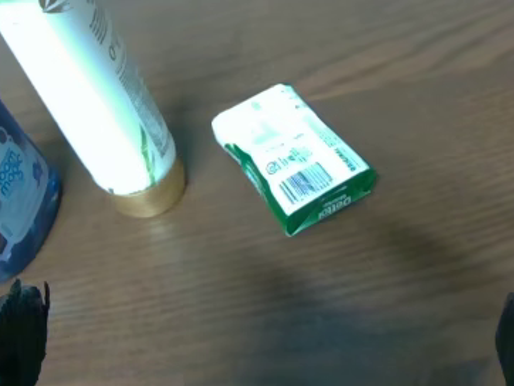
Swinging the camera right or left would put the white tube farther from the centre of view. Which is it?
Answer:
right
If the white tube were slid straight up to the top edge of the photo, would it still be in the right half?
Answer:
no
